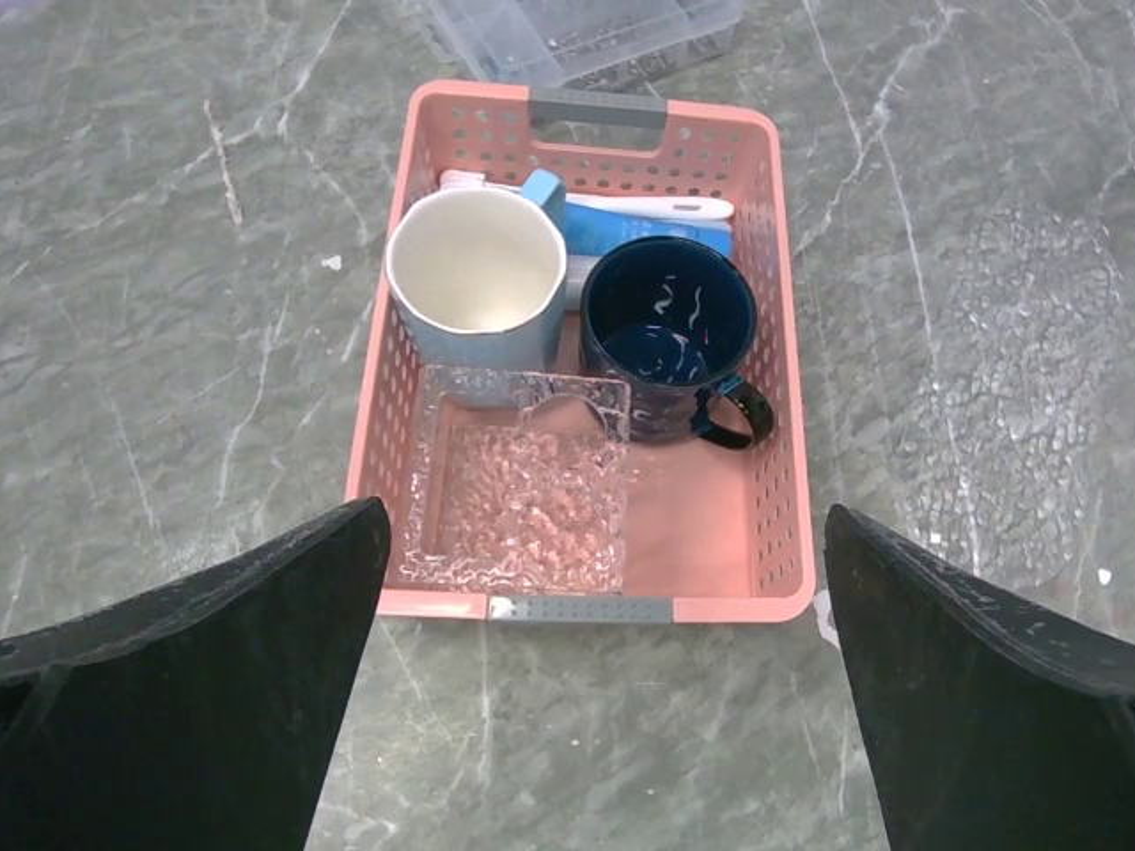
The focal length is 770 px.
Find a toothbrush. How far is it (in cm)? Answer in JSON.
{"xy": [701, 211], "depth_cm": 49.2}
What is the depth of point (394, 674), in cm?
38.7
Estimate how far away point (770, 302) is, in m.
0.419
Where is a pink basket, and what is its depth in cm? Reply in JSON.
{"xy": [717, 504], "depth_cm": 44.0}
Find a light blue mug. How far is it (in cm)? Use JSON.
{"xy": [477, 256], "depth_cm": 37.9}
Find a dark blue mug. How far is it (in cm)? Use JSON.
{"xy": [665, 302], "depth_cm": 43.3}
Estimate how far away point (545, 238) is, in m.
0.368
